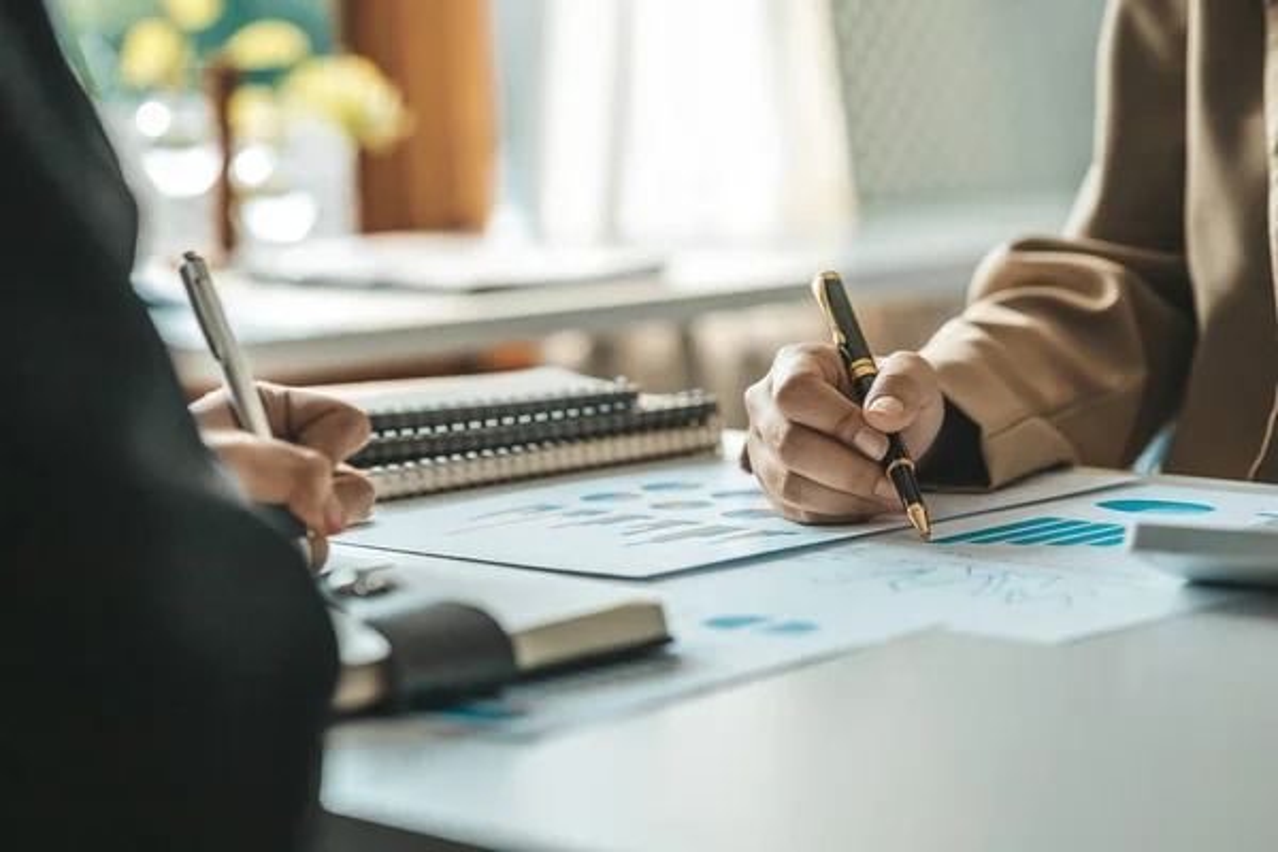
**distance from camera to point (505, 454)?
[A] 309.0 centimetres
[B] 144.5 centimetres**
B

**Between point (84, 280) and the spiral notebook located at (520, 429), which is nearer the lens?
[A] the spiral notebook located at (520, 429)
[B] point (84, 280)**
B

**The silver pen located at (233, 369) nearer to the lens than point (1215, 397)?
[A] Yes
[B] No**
A

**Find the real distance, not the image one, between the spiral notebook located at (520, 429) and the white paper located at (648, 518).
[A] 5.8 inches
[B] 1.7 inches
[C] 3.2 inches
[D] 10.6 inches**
A

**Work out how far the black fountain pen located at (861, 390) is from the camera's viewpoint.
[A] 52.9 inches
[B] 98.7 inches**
A

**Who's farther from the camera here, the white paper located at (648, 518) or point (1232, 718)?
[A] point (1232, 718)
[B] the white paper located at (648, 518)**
B

